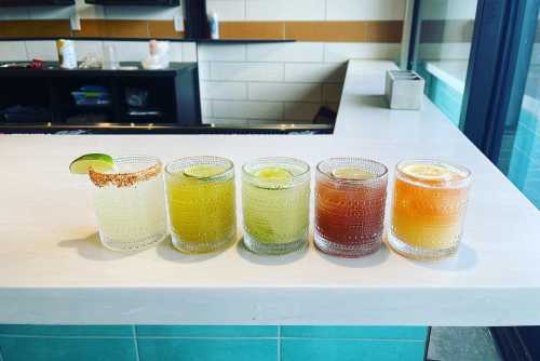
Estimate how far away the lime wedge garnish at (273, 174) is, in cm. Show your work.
Endpoints: (254, 174), (292, 174)
True span: about 6.5 cm
Apparent span = 292 - 254 = 38 px
Focal length: about 450 px
Distance = focal length * true span / apparent span = 450 * 6.5 / 38 = 77.0 cm
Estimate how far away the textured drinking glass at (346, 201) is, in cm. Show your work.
Endpoints: (350, 157), (350, 257)
True span: about 16.6 cm
Apparent span = 257 - 157 = 100 px
Distance = focal length * true span / apparent span = 450 * 16.6 / 100 = 74.7 cm
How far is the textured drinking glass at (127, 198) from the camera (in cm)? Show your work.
Endpoints: (129, 156), (128, 251)
True span: about 16.2 cm
Apparent span = sqrt((129 - 128)^2 + (251 - 156)^2) = 95 px
Distance = focal length * true span / apparent span = 450 * 16.2 / 95 = 76.7 cm
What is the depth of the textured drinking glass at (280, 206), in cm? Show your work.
Endpoints: (275, 157), (275, 254)
True span: about 16.2 cm
Apparent span = 254 - 157 = 97 px
Distance = focal length * true span / apparent span = 450 * 16.2 / 97 = 75.2 cm
